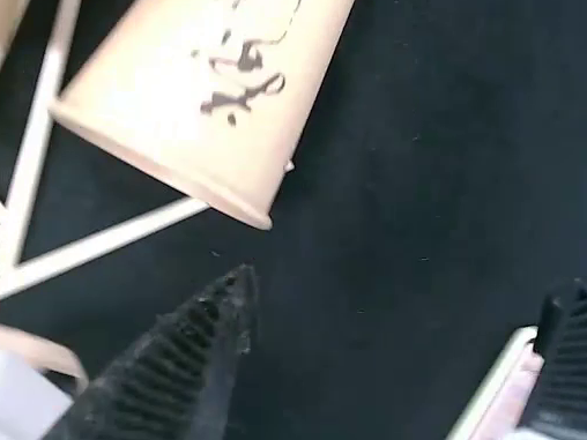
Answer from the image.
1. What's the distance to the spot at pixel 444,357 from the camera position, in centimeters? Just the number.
26.6
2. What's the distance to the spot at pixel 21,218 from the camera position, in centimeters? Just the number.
18.9
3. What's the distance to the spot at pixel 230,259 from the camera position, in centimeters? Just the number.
21.9
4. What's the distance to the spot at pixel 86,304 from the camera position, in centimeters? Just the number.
20.5
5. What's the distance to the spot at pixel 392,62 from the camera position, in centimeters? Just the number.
22.4
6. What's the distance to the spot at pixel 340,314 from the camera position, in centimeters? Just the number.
24.7
